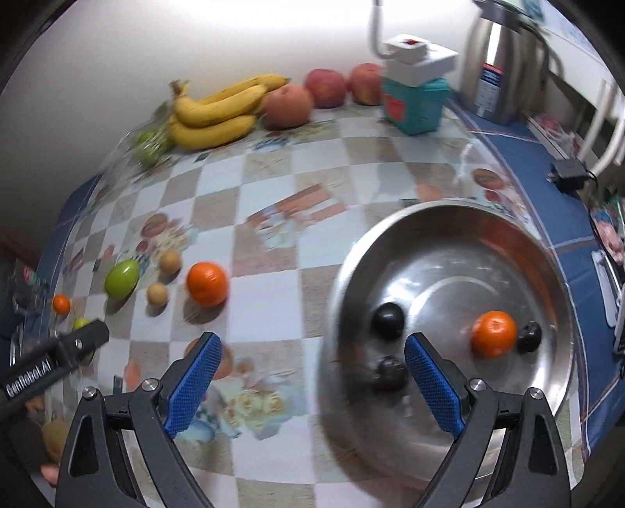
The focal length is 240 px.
1. From where this photo was taken, how far away is point (307, 292)?
201 mm
2. Tell me the distance from the viewpoint to point (199, 409).
166 mm
3. Point (201, 246) vs point (200, 429): is the first one farther from the camera? True or false?
true
4. what is distance between point (201, 246) and point (199, 409)
166 mm
5. What's the length of the vector from point (179, 301) to point (347, 241)?
178 mm
6. In this picture, how far from the camera is point (347, 241)?
217 mm
